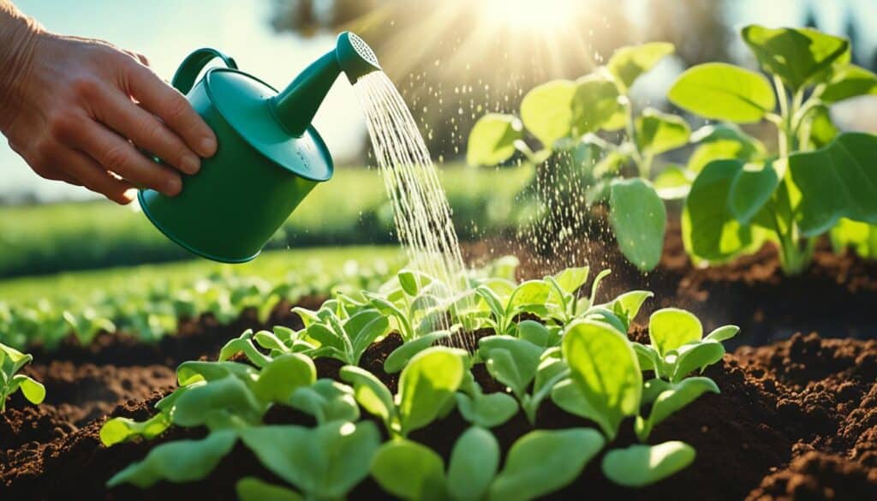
Nearer to camera: the spot at [235, 402], or the watering can spout near [322, 81]? spot at [235, 402]
Would you say the large green leaf near [178, 461] sits under 470 millimeters away from the camera? Reply YES or NO. NO
Along the viewing direction, how far away is the green watering can near [252, 152]? Report lengths in millimeters. 954
